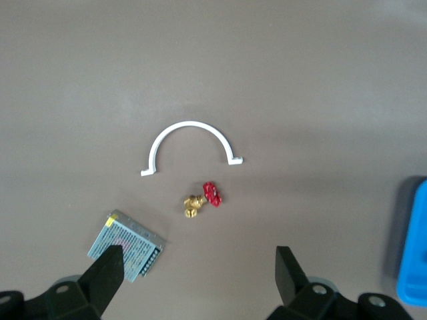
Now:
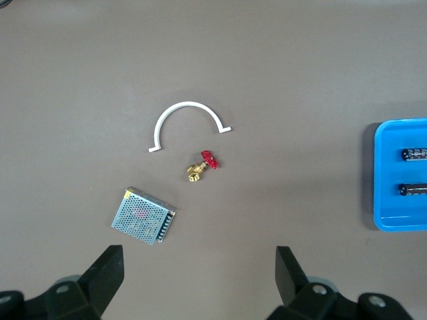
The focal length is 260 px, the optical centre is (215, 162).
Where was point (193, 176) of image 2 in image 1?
[190, 210]
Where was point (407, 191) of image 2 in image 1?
out of view
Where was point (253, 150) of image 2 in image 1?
[266, 188]
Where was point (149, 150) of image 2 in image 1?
[142, 172]
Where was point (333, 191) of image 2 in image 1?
[354, 247]
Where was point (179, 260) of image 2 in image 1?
[162, 299]
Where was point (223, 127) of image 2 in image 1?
[234, 156]
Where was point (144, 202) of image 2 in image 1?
[128, 233]
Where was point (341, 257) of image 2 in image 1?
hidden
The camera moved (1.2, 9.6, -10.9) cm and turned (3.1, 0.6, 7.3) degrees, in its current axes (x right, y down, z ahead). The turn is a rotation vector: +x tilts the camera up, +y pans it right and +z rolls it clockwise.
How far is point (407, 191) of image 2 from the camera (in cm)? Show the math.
Match in image 1: out of view, so can't triangulate
Depth ≈ 60.1 cm
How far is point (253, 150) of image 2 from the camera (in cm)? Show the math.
Match in image 1: (266, 188)
Lens distortion: small
Without the rotation = (266, 188) rotated by (-3.1, -0.6, -7.3) degrees = (267, 196)
Shift in y = 196 − 150 = 46 px
Pixels from centre = 196 − 162 = 34 px
Depth = (focal length × move down − pixels from centre × move ahead) ÷ shift = (260 × 9.6 − 34 × (-10.9)) ÷ 46 = (2496 − (-370.6)) ÷ 46 = 2866.6 ÷ 46 = 62.3 cm
